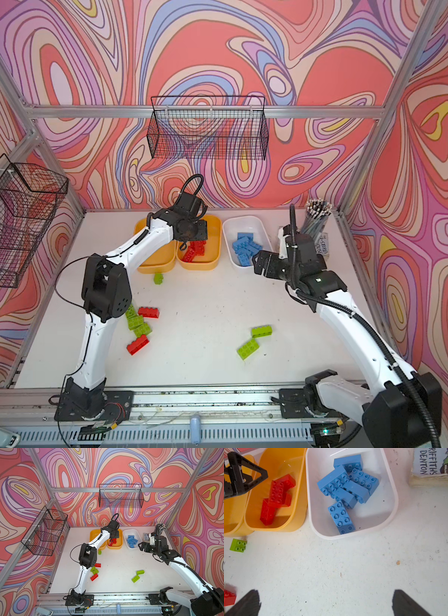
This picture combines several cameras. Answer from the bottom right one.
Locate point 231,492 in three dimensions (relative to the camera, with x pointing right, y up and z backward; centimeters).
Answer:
(-16.9, 6.0, -21.3)

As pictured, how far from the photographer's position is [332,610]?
0.980 feet

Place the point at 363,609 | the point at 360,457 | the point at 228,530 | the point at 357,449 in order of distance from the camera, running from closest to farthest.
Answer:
1. the point at 363,609
2. the point at 360,457
3. the point at 357,449
4. the point at 228,530

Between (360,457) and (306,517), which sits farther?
(306,517)

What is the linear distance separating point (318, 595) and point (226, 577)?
30.6 cm

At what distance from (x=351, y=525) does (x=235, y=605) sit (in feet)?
0.79

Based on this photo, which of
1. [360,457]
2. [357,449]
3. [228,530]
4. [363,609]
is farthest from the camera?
[228,530]

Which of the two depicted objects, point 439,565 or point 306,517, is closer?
point 439,565

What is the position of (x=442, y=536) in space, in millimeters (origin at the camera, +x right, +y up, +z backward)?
(179, -5, -264)

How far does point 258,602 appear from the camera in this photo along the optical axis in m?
0.10

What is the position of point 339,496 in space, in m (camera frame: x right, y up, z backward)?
(0.005, 0.073, -0.307)

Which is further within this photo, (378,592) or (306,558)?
(306,558)

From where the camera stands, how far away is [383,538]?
293 millimetres

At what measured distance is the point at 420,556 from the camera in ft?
0.88

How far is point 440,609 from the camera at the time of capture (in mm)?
247

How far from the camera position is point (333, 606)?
0.981 ft

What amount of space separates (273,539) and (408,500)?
33.9 centimetres

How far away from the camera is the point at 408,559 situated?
0.27 m

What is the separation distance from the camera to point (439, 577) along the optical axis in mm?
254

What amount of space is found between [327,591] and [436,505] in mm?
257

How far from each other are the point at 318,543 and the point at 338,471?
0.16 meters

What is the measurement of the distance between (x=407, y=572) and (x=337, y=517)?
6.09 inches

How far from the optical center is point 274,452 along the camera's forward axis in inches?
15.71
